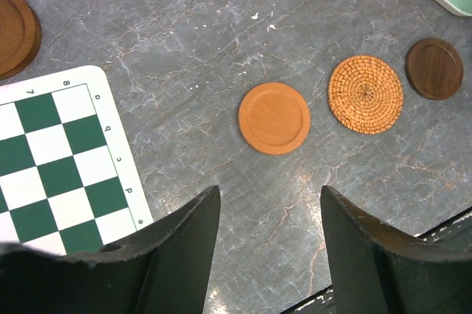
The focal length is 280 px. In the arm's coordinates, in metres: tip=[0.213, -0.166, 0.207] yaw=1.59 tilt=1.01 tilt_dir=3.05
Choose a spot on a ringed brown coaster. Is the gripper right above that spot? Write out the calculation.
Ringed brown coaster: pixel (364, 83)
Where the gripper would land: (244, 192)
Error right in the picture ≈ 0.157 m
Error up in the picture ≈ 0.143 m
Picture right, in the arm's axes = (cos(yaw), sin(yaw)) = (cos(1.59), sin(1.59)) = (-0.019, 1.000)
Picture up, in the arm's axes = (-sin(yaw), cos(yaw)) = (-1.000, -0.019)
Move = error right × picture right + error up × picture up = 0.157 × (-0.019, 1.000) + 0.143 × (-1.000, -0.019) = (-0.146, 0.154) m
Target = tip + move = (0.213, -0.166) + (-0.146, 0.154) = (0.067, -0.012) m
Length of the move = √((-0.146)² + 0.154²) = 0.212 m
Lined up (within 0.02 m)? 0.212 ≥ 0.02, so no
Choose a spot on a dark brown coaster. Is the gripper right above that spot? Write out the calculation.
Dark brown coaster: pixel (434, 62)
Where the gripper would land: (244, 192)
Error right in the picture ≈ 0.264 m
Error up in the picture ≈ 0.181 m
Picture right, in the arm's axes = (cos(yaw), sin(yaw)) = (cos(1.59), sin(1.59)) = (-0.019, 1.000)
Picture up, in the arm's axes = (-sin(yaw), cos(yaw)) = (-1.000, -0.019)
Move = error right × picture right + error up × picture up = 0.264 × (-0.019, 1.000) + 0.181 × (-1.000, -0.019) = (-0.186, 0.261) m
Target = tip + move = (0.213, -0.166) + (-0.186, 0.261) = (0.027, 0.095) m
Length of the move = √((-0.186)² + 0.261²) = 0.320 m
Lined up (within 0.02 m)? 0.320 ≥ 0.02, so no
